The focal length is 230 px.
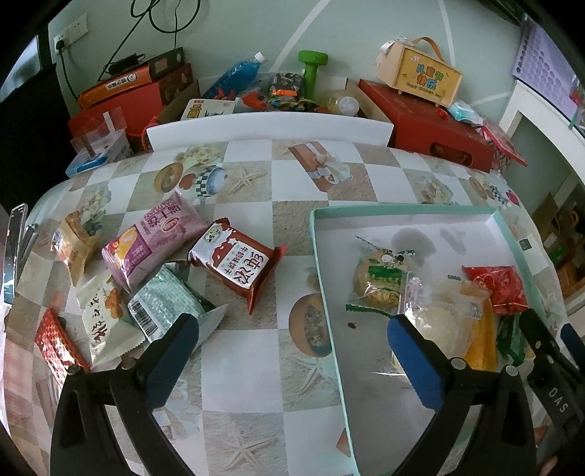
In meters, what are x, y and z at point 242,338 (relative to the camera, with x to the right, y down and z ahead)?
(-0.038, 0.066, 0.161)

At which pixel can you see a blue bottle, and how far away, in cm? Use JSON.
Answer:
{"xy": [234, 75], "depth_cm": 38.5}

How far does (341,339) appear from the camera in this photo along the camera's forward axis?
0.162 meters

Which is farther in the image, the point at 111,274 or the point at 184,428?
the point at 111,274

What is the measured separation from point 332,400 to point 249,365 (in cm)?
6.7

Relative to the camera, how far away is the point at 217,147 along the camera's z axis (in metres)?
0.273

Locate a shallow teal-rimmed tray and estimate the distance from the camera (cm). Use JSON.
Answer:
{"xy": [402, 211], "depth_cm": 21.2}

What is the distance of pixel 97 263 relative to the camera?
180mm

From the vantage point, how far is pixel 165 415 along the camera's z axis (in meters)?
0.120

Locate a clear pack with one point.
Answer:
[442,322]

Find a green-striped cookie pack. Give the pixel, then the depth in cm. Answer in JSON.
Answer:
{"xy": [380, 280], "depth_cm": 16.6}

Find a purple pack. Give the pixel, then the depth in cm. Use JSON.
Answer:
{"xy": [154, 240], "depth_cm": 16.5}

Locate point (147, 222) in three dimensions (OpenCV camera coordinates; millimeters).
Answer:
(-129, -26, 170)

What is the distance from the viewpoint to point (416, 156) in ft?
0.993

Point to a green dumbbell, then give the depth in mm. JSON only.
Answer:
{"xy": [311, 66], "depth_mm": 400}

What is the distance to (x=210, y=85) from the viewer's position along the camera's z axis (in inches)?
17.82

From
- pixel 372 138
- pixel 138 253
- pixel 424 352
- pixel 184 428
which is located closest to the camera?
pixel 424 352

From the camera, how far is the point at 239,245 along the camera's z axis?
0.177m

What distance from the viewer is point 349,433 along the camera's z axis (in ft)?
0.342

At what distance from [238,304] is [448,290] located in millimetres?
156

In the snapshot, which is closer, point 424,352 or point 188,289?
point 424,352

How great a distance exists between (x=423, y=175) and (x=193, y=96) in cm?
54.5

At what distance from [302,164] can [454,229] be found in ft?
0.692
